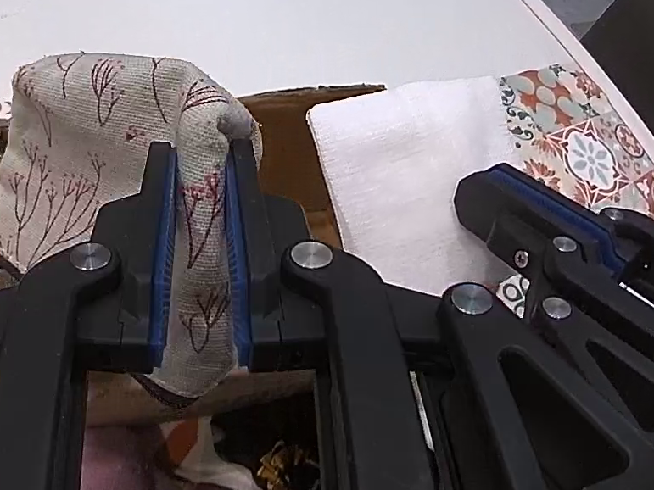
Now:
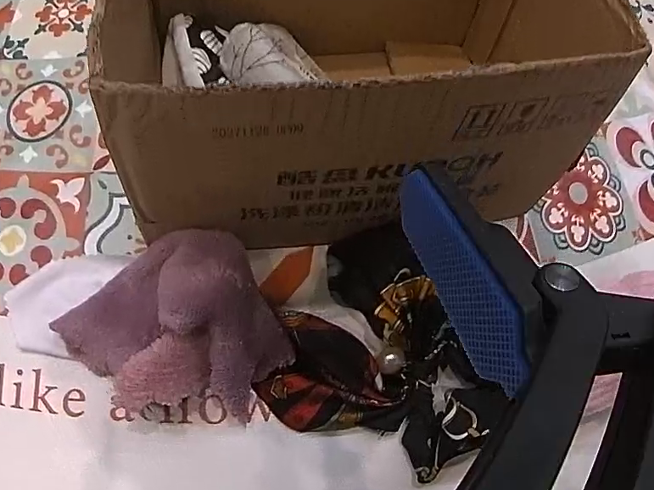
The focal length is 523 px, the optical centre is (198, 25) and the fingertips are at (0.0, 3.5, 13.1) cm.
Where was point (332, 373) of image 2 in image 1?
out of view
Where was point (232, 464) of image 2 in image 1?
out of view
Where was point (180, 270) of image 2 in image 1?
[89, 466]
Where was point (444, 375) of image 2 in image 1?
out of view
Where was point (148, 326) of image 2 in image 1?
out of view
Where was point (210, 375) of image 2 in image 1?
out of view
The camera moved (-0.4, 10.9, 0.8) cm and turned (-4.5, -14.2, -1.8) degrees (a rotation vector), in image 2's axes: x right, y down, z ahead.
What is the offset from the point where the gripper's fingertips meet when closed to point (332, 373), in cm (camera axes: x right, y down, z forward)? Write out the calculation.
In image 1: out of view, so can't triangulate
Depth by eye ~ 20.6 cm
Right of the camera ~ 6.5 cm
Down from the camera ~ 16.8 cm
Offset = (right, down, depth) - fingertips = (6.5, 16.8, 20.6) - (0.0, 3.5, 13.1) = (6.5, 13.3, 7.5) cm
Between the fingers? no
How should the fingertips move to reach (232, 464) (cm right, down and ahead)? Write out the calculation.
In image 1: out of view, so can't triangulate
Depth by eye ~ 19.2 cm
Right of the camera ~ 1.7 cm
Down from the camera ~ 22.0 cm
Offset = (right, down, depth) - fingertips = (1.7, 22.0, 19.2) - (0.0, 3.5, 13.1) = (1.7, 18.5, 6.1) cm
Between the fingers? no
